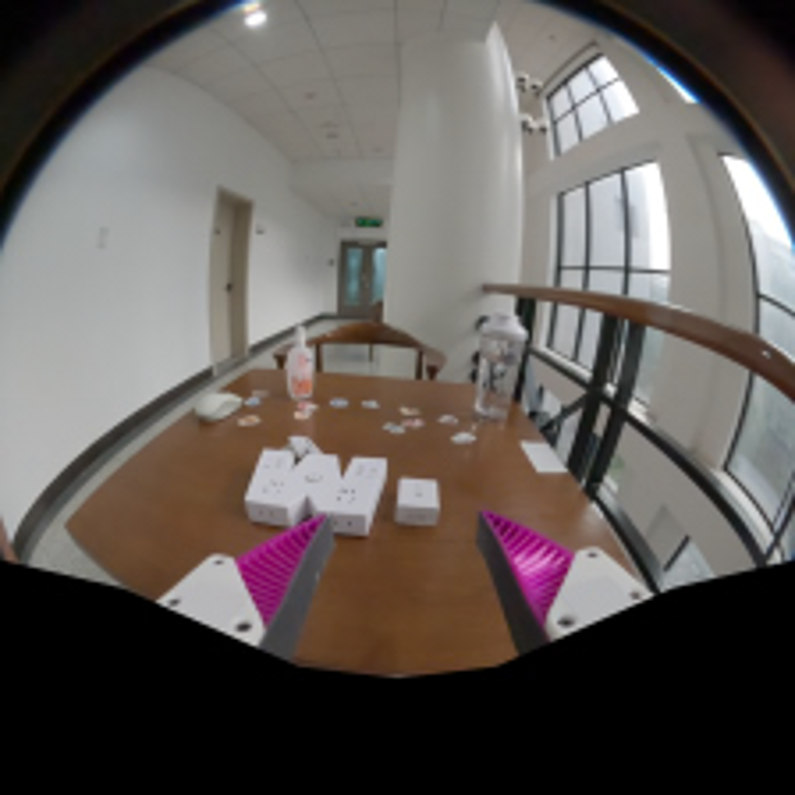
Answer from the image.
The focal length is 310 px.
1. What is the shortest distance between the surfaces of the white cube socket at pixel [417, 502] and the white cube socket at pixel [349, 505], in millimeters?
14 mm
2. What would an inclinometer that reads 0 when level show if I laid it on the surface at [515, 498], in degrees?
0 degrees
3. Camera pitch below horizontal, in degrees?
21 degrees
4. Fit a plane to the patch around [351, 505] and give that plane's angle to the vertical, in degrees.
87 degrees
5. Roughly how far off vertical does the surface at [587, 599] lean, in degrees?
70 degrees
